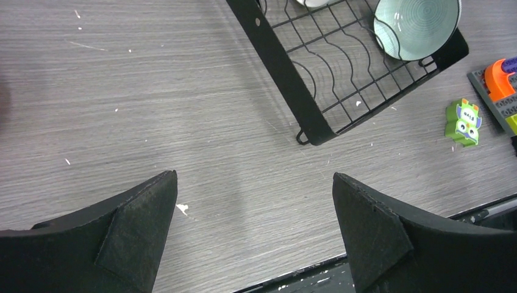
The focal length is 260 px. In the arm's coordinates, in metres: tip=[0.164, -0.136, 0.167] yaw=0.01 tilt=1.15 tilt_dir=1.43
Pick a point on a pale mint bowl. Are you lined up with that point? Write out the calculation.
Pale mint bowl: at (422, 21)
Where the gripper would land if lowered vertically: (212, 198)
Error right in the image ~ 0.282 m
Error up in the image ~ 0.250 m
Image right, in the arm's axes = (cos(yaw), sin(yaw)) = (cos(0.01), sin(0.01)) = (1.000, 0.010)
Image up, in the arm's axes = (-sin(yaw), cos(yaw)) = (-0.010, 1.000)
Move = error right * image right + error up * image up = 0.282 * (1.000, 0.010) + 0.250 * (-0.010, 1.000) = (0.279, 0.253) m
Target = tip + move = (0.164, -0.136) + (0.279, 0.253) = (0.443, 0.117) m
Distance to move = sqrt(0.279**2 + 0.253**2) = 0.377 m
Lined up (within 0.02 m)? 0.377 >= 0.02, so no
